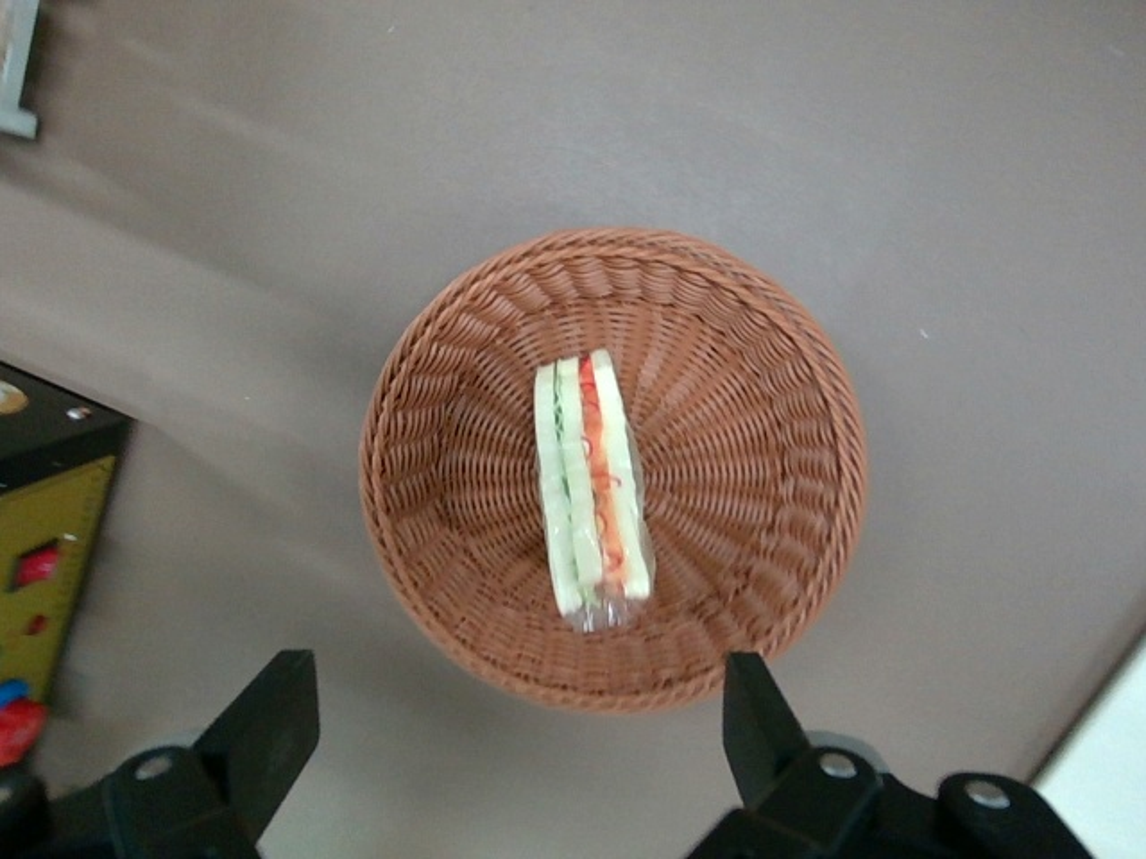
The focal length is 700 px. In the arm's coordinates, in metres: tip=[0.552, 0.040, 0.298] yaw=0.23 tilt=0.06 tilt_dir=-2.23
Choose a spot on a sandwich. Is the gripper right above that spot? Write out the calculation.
Sandwich: pixel (595, 489)
Where the gripper would land: (570, 456)
Offset right in the picture ≈ 0.014 m
Offset up in the picture ≈ -0.015 m
Picture right, in the arm's axes = (cos(yaw), sin(yaw)) = (cos(0.23), sin(0.23)) = (0.974, 0.228)
Picture up, in the arm's axes = (-sin(yaw), cos(yaw)) = (-0.228, 0.974)
Move = offset right × picture right + offset up × picture up = 0.014 × (0.974, 0.228) + (-0.015) × (-0.228, 0.974) = (0.017, -0.011) m
Goal = tip + move = (0.552, 0.040) + (0.017, -0.011) = (0.569, 0.029) m
Distance to move = √(0.017² + (-0.011)²) = 0.02025 m
Lined up (within 0.02 m)? 0.02025 ≥ 0.02, so no
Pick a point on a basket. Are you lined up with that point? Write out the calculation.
Basket: pixel (788, 557)
Where the gripper would land: (570, 456)
Offset right in the picture ≈ 0.132 m
Offset up in the picture ≈ -0.076 m
Picture right, in the arm's axes = (cos(yaw), sin(yaw)) = (cos(0.23), sin(0.23)) = (0.974, 0.228)
Picture up, in the arm's axes = (-sin(yaw), cos(yaw)) = (-0.228, 0.974)
Move = offset right × picture right + offset up × picture up = 0.132 × (0.974, 0.228) + (-0.076) × (-0.228, 0.974) = (0.146, -0.044) m
Goal = tip + move = (0.552, 0.040) + (0.146, -0.044) = (0.698, -0.004) m
Distance to move = √(0.146² + (-0.044)²) = 0.152 m
Lined up (within 0.02 m)? 0.152 ≥ 0.02, so no
